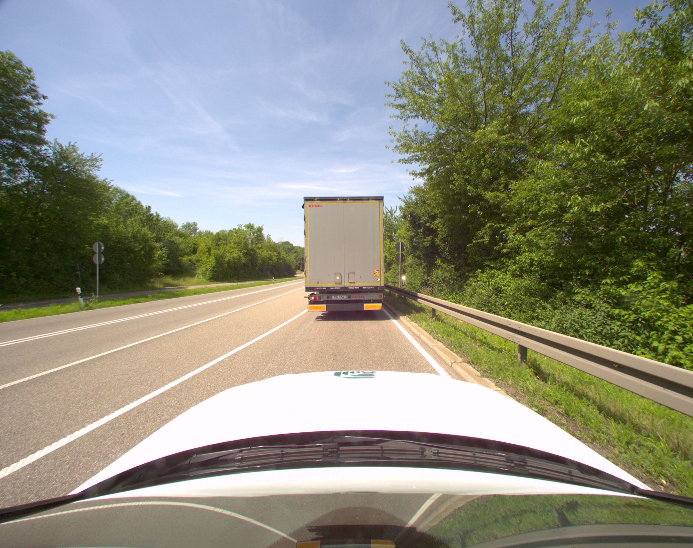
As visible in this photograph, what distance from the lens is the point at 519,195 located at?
5.77 meters

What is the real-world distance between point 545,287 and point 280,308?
944cm

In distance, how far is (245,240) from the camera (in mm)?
53689

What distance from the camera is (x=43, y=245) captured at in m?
18.3

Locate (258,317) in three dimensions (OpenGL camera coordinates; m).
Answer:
(-3.26, -1.57, -9.12)

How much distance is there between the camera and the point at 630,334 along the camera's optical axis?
4.54 meters

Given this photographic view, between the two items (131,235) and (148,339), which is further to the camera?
(131,235)

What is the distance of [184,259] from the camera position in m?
50.1

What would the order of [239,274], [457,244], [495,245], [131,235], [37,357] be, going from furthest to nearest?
1. [239,274]
2. [131,235]
3. [457,244]
4. [495,245]
5. [37,357]

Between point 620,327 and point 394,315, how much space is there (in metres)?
5.72

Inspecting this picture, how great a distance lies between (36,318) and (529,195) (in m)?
16.5

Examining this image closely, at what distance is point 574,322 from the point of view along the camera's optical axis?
17.1 feet

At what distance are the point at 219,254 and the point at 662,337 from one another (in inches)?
1866

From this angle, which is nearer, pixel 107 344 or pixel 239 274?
pixel 107 344

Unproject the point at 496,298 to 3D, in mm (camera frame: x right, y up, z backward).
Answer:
(4755, -834, -8511)

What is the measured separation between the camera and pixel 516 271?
25.2ft

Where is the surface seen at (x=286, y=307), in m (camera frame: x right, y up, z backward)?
(-3.02, -1.58, -12.03)

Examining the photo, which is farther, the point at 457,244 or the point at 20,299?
the point at 20,299

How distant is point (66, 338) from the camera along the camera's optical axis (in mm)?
6446

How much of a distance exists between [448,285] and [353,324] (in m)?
7.85

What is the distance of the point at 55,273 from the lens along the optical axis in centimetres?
1858

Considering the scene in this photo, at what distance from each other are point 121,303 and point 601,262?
1954 centimetres

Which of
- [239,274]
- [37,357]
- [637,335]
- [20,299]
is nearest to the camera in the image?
[637,335]
